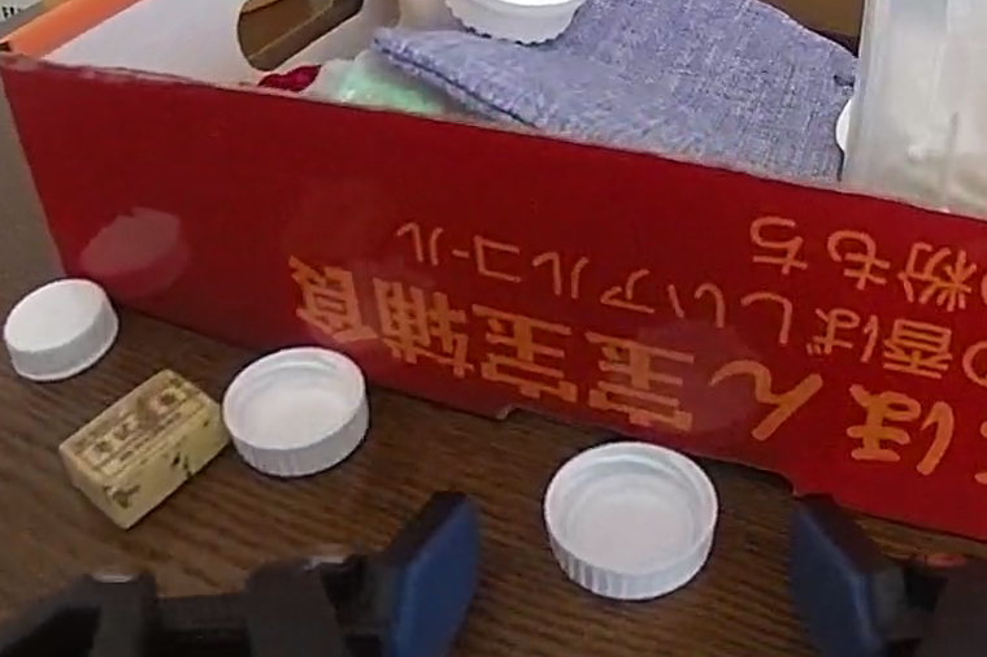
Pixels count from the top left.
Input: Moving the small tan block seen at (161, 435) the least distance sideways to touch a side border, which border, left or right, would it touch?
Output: left
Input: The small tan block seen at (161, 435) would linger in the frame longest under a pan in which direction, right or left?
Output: left
